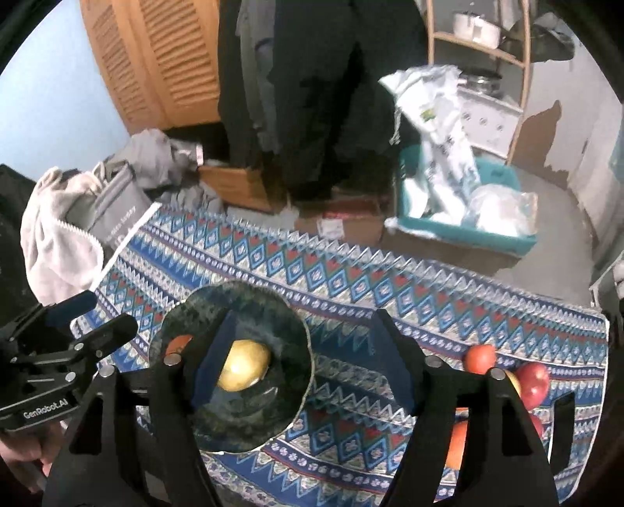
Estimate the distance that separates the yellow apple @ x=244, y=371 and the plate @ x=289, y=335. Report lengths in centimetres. 7.4 centimetres
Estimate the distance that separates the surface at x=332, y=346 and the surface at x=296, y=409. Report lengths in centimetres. 10.2 centimetres
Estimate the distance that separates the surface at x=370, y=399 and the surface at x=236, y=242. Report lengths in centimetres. 33.5 centimetres
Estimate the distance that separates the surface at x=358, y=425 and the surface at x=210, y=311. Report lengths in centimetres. 28.3 centimetres
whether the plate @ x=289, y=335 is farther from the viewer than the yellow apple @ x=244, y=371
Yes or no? Yes
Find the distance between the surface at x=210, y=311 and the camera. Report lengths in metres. 0.370 metres
